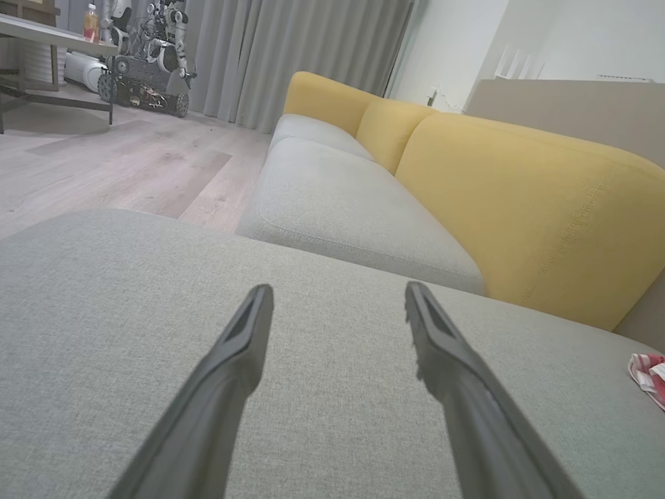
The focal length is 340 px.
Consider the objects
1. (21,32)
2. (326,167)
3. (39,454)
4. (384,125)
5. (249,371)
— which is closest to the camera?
(249,371)

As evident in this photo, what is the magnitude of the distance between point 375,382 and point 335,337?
0.060 metres

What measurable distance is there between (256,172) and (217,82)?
182.5 centimetres

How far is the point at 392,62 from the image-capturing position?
3494 millimetres

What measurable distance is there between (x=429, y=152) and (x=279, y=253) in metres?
1.075

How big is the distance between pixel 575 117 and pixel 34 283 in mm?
1424

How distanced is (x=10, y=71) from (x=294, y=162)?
8.539 ft

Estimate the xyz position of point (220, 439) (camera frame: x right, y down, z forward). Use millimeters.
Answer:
(-22, 37, 63)

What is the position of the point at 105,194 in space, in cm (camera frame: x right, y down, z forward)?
(-85.3, -20.8, 127.6)

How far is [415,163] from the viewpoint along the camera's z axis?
147.3 cm

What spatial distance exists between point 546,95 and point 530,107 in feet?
0.251

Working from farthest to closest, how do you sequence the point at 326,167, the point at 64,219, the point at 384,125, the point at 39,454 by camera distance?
1. the point at 384,125
2. the point at 326,167
3. the point at 64,219
4. the point at 39,454

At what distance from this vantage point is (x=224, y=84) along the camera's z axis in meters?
3.425

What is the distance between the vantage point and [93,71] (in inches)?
106.25

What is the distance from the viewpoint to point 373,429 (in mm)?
245

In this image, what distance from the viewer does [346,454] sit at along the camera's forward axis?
22.2 centimetres

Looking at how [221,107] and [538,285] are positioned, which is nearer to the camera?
[538,285]

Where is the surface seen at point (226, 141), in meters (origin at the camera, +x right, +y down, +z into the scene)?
(-0.831, -0.843, 2.691)

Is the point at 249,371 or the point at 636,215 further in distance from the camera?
the point at 636,215

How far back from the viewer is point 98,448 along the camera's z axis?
0.605ft

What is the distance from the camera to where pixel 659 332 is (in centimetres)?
70.5

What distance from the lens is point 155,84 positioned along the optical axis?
9.421ft

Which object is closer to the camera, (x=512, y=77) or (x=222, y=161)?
(x=512, y=77)
